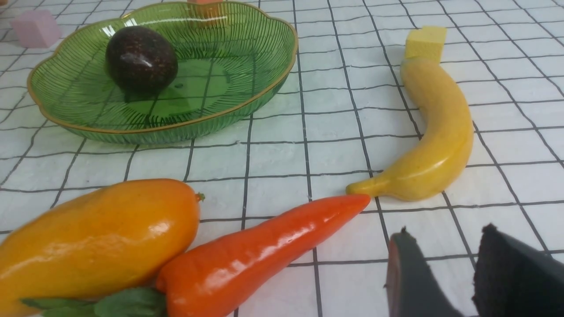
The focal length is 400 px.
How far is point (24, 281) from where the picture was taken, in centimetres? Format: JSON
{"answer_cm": 20.5}

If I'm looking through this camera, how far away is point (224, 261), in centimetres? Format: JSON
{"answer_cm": 21.5}

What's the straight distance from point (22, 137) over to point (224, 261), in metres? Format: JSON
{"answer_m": 0.273}

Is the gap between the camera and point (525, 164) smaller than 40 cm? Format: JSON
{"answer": true}

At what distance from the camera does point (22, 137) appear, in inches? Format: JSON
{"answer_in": 14.5}

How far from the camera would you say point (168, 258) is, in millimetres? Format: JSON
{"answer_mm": 225}

